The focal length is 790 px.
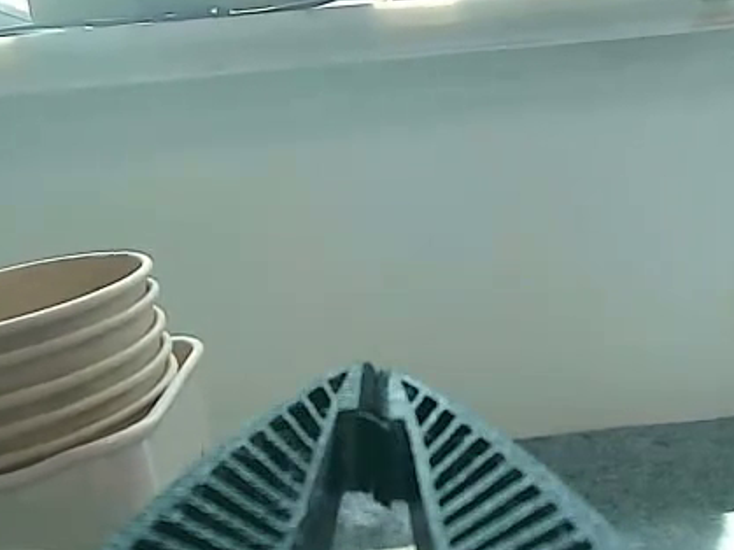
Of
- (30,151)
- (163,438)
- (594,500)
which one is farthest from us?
(30,151)

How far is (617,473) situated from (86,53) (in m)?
0.377

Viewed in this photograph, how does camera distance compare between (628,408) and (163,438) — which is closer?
(163,438)

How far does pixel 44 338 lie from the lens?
7.49 inches

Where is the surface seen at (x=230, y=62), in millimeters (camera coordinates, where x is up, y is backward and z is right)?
(115, -429, -74)

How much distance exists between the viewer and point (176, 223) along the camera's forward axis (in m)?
0.485

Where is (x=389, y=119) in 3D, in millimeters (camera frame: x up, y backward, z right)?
(91, -460, 13)

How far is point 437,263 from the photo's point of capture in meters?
0.484

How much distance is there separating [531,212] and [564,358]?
0.097m

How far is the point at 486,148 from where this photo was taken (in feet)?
1.517

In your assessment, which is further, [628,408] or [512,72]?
[628,408]

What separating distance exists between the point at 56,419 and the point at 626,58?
37.1 centimetres

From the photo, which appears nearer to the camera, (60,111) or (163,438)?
(163,438)

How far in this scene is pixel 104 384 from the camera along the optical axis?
0.201 metres

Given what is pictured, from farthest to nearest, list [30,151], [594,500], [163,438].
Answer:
1. [30,151]
2. [594,500]
3. [163,438]

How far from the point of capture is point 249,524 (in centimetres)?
9.7

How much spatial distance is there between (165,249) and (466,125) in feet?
0.646

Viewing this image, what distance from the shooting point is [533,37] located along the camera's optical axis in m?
0.416

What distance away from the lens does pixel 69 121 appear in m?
0.470

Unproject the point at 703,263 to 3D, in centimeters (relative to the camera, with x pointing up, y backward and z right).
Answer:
(0.7, -47.6, 20.8)

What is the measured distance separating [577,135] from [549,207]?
0.046 m

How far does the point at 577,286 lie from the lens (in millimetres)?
483

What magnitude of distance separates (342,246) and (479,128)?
109 mm
